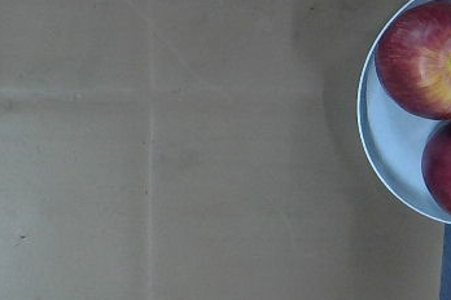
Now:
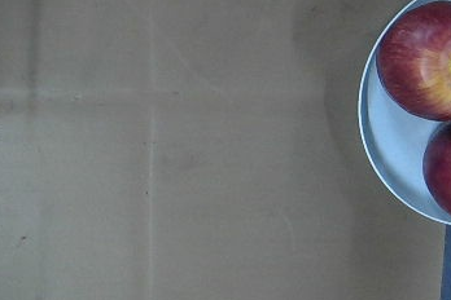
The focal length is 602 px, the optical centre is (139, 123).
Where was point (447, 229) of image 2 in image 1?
[446, 228]
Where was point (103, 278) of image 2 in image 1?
[102, 277]
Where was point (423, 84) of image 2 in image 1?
[421, 83]
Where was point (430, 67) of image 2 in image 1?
[429, 66]
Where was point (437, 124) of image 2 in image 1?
[436, 123]
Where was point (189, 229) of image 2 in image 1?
[188, 228]
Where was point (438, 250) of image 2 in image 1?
[437, 249]
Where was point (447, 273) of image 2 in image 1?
[446, 272]
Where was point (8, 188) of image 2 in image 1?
[7, 187]
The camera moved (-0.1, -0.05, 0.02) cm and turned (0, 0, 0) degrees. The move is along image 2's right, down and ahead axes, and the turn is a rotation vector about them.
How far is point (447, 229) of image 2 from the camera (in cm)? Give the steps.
Match in image 1: (446, 228)
Lens distortion: small
With the camera's turn undone = (446, 228) rotated by (0, 0, 0) degrees = (446, 228)
Parallax in x = 446 − 447 = -1 px, too small to triangulate
Depth by eye ≈ 45.9 cm
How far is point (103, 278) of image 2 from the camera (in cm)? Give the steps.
Match in image 1: (102, 277)
Lens distortion: small
With the camera's turn undone = (102, 277) rotated by (0, 0, 0) degrees = (102, 277)
Parallax in x = 102 − 103 = -1 px, too small to triangulate
Depth by eye ≈ 46.1 cm
